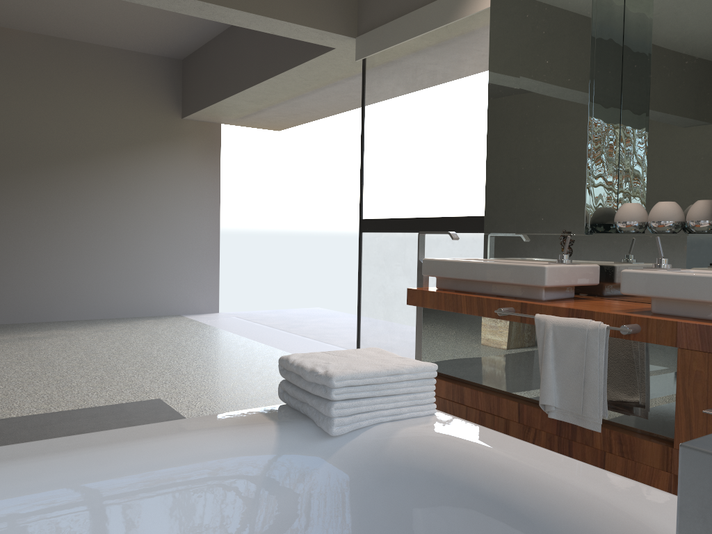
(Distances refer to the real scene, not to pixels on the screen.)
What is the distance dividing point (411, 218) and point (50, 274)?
4.49 metres

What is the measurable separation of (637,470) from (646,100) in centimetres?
160

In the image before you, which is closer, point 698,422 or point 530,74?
point 698,422

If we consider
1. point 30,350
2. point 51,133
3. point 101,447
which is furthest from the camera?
point 51,133

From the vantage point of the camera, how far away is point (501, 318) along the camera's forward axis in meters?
2.52

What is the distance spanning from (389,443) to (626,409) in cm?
111

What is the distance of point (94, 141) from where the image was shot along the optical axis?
672cm

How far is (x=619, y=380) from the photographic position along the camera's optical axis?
214 cm

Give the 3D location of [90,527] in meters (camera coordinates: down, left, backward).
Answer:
(0.51, 0.50, -1.17)

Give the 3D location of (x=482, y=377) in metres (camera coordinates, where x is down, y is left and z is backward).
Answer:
(0.51, -0.55, -2.67)

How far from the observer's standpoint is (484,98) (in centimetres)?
582

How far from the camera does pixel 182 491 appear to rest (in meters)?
1.28

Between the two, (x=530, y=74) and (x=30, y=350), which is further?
(x=30, y=350)

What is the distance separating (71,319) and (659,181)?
6013 mm

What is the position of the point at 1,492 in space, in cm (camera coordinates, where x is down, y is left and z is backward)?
(42, 64, -111)

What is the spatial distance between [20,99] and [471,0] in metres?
5.05

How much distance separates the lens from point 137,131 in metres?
6.97

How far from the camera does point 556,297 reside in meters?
2.54

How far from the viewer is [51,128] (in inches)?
255

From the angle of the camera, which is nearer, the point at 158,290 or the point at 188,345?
the point at 188,345

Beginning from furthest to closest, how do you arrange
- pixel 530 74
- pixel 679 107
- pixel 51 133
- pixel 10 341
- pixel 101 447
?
pixel 51 133 → pixel 10 341 → pixel 530 74 → pixel 679 107 → pixel 101 447

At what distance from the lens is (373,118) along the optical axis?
700 centimetres

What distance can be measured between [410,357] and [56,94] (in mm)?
5661
